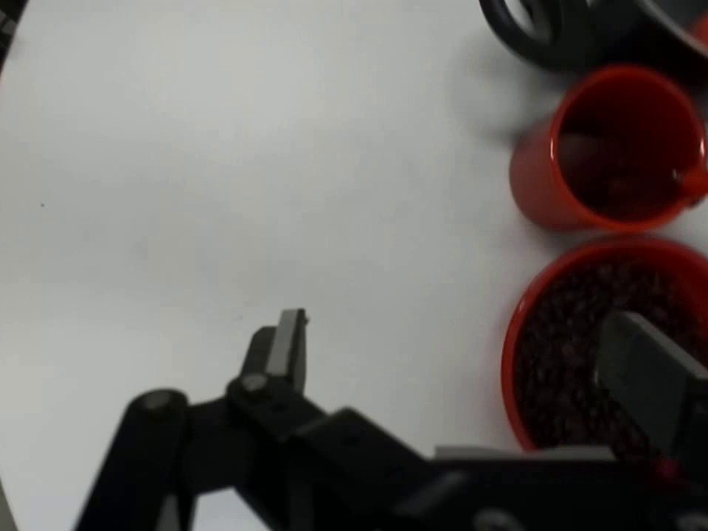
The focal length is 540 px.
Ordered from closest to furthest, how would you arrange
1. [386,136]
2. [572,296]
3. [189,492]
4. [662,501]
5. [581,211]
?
[662,501] < [189,492] < [581,211] < [572,296] < [386,136]

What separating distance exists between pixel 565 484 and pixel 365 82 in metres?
0.327

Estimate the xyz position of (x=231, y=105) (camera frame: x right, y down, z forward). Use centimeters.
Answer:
(-8.3, -10.9, 36.7)

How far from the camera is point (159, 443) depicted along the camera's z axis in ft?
0.311

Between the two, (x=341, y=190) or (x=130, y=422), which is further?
(x=341, y=190)

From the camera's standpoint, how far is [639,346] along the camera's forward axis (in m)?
0.142

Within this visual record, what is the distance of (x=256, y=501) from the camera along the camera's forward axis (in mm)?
113

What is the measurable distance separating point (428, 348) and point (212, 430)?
281 mm

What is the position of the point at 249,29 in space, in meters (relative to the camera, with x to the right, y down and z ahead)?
(-0.071, -0.161, 0.368)

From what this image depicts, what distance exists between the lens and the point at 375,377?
14.69 inches

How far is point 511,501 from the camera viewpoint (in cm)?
8.2

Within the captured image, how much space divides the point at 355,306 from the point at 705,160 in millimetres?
227

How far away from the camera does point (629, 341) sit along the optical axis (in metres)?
0.147

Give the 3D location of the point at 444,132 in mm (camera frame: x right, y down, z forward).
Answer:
(63, -93, 377)

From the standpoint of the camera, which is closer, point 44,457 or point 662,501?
point 662,501

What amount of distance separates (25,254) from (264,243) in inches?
6.22

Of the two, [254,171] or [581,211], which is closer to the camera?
[581,211]

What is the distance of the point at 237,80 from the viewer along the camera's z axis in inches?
14.47

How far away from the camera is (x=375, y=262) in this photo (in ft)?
1.225

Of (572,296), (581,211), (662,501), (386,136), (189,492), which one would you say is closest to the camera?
(662,501)

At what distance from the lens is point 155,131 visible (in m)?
0.364

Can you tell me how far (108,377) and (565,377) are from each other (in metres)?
0.301

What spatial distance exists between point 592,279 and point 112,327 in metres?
0.316
